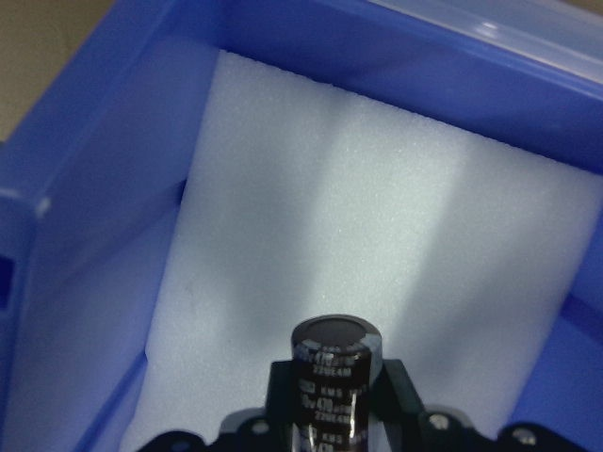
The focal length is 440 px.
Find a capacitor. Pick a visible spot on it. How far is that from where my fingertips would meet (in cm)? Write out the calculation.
Where the fingertips would meet: at (336, 386), depth: about 16.0 cm
Capacitor: at (337, 360), depth: about 12.9 cm
Forward = object depth - fingertip depth = 12.9 - 16.0 = -3.1 cm
Right of the fingertips: about -0.2 cm
Down from the fingertips: about -1.9 cm
Total distance = sqrt(forward^2 + right^2 + down^2) = sqrt((-3.1)^2 + (-0.2)^2 + (-1.9)^2) = 3.6 cm
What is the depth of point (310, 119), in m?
0.196
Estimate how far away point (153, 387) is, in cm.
22.6
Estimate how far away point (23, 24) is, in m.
0.192
